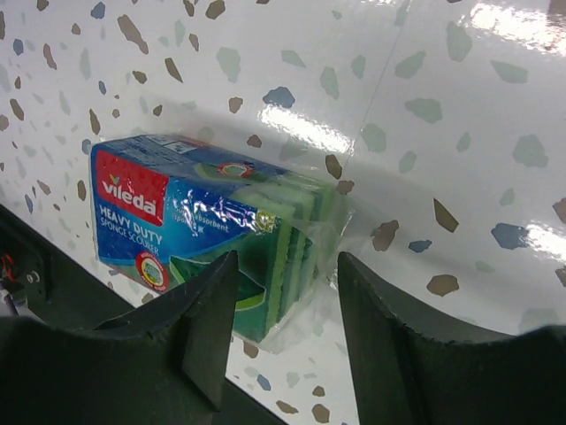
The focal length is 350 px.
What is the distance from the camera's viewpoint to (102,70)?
0.808 ft

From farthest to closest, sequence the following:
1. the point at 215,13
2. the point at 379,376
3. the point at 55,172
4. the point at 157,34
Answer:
the point at 55,172
the point at 157,34
the point at 215,13
the point at 379,376

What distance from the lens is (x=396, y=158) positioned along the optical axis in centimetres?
17.1

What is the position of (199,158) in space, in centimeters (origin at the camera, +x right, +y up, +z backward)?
(-5.0, 3.3, -19.2)

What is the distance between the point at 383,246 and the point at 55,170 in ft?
0.989

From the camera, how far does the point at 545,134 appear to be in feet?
0.460

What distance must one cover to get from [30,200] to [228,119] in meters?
0.278

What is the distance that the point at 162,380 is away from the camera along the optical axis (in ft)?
0.208

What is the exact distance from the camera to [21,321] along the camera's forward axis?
0.116 ft

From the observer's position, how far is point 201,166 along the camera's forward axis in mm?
180

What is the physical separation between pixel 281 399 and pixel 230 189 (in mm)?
194

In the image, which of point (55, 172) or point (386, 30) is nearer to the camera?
point (386, 30)

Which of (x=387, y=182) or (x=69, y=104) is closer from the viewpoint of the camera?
(x=387, y=182)

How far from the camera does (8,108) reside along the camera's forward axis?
32.0 centimetres

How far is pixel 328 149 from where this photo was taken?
18.6cm

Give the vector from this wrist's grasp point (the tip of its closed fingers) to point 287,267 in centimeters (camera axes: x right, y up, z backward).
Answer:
(0.0, -0.5, -0.8)

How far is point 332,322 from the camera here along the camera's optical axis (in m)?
0.223

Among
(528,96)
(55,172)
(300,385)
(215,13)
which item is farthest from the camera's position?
(55,172)

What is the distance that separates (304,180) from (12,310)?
45.1 cm

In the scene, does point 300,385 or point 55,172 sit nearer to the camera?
point 300,385

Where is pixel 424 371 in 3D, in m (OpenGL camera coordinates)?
(0.021, -0.024, -0.055)

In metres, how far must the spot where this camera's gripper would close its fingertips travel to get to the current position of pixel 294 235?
0.011

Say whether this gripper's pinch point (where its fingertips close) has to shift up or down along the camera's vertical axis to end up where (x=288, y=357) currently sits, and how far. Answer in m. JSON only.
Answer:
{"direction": "down", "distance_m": 0.083}

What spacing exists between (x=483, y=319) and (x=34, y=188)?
40.1cm

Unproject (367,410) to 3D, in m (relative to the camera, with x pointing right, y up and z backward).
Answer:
(0.021, -0.052, -0.093)

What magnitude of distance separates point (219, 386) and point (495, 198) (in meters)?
0.140

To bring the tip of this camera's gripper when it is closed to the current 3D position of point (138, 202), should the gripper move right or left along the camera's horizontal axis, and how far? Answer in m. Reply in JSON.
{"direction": "left", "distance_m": 0.074}
